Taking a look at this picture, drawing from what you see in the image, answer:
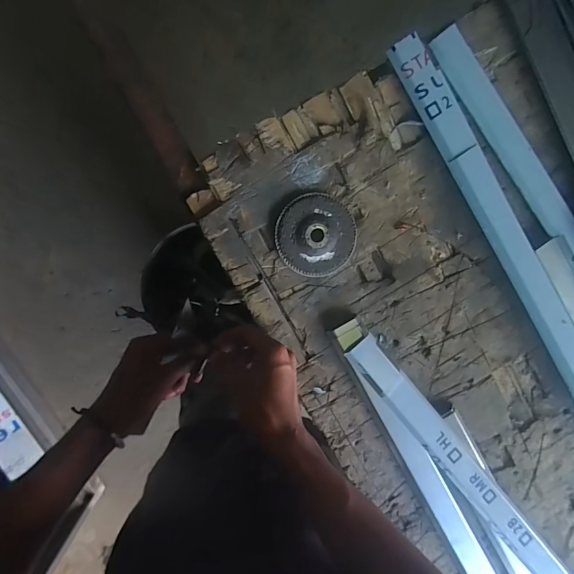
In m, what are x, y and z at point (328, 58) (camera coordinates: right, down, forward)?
(0.129, -0.718, 1.220)

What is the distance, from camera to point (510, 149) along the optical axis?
18.19 inches

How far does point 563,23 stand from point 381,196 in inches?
10.86

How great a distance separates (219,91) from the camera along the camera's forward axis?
1228mm

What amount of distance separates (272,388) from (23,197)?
1175mm

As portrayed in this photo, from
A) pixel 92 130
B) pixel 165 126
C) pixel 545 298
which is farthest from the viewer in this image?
pixel 92 130

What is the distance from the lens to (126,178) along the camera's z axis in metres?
1.19

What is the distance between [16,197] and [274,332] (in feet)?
3.64

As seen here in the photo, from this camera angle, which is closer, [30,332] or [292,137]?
[292,137]

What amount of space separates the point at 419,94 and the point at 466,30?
0.10m

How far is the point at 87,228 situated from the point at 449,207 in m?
1.11

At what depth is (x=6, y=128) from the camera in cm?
116.5

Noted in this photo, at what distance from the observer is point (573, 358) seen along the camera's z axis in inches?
19.42

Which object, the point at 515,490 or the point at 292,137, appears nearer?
the point at 292,137

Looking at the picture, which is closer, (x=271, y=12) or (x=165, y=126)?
(x=165, y=126)

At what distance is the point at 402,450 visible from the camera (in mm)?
493

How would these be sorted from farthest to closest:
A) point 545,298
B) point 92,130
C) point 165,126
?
point 92,130, point 545,298, point 165,126

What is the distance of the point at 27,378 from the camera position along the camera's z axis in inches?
47.96

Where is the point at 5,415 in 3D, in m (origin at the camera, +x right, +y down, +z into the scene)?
(-0.825, 0.376, 1.140)

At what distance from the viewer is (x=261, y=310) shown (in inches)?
18.10

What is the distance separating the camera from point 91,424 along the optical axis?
391 millimetres

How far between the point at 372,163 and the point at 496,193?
0.15 meters

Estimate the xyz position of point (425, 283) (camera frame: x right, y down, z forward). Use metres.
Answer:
(0.170, -0.004, 0.477)
